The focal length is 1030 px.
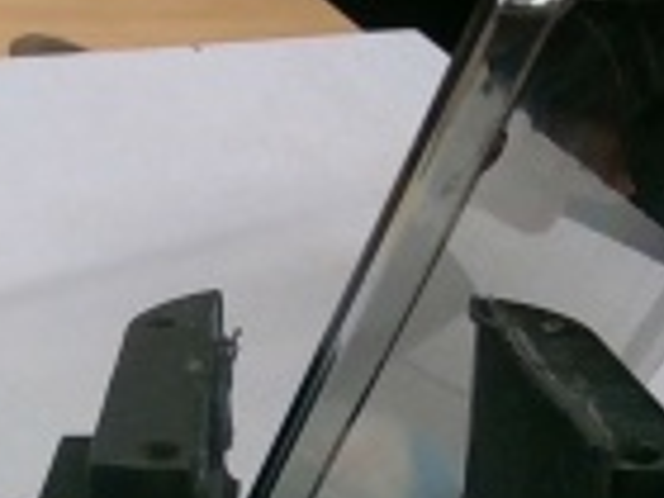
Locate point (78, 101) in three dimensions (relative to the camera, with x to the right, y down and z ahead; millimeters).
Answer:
(-92, -52, 373)

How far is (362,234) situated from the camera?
400 mm

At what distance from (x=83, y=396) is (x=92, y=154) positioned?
115 mm

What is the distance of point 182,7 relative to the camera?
528mm

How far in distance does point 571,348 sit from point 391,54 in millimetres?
476

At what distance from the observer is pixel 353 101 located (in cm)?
49.1

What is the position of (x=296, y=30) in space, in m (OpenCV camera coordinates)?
(-0.020, -0.117, 0.575)

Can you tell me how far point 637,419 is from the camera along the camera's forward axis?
0.083 m

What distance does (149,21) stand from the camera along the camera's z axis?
0.495 metres

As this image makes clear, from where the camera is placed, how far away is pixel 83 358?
27.1cm

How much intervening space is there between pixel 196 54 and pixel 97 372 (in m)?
0.213

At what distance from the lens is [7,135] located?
0.335 m

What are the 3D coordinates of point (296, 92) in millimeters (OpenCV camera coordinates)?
(-17, -68, 469)

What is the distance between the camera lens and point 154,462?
0.256 feet

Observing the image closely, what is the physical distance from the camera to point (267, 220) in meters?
0.373
